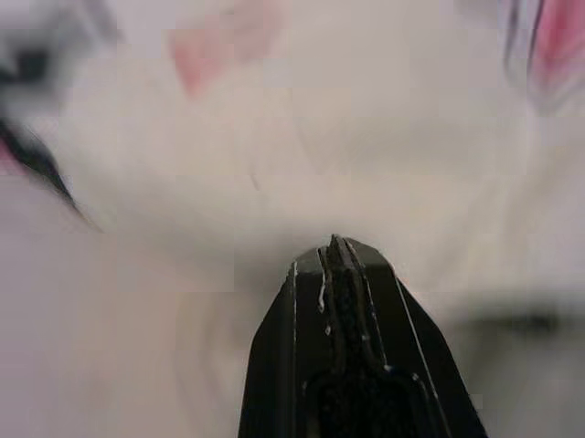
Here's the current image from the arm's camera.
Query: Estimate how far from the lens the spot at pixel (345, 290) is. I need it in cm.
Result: Estimated at 7.2 centimeters.
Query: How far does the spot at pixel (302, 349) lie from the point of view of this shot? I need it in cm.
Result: It's 6.3 centimeters away.
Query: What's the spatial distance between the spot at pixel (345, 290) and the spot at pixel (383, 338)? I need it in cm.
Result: The distance is about 1.2 centimeters.
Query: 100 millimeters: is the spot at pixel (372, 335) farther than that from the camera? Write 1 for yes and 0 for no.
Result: 0
